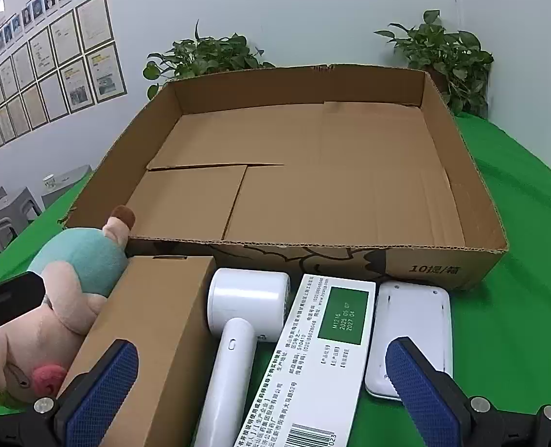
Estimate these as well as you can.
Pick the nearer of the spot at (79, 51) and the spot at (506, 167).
The spot at (506, 167)
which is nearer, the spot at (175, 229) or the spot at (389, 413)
The spot at (389, 413)
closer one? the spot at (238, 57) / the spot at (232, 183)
The spot at (232, 183)
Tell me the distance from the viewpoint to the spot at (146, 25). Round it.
Approx. 111 centimeters
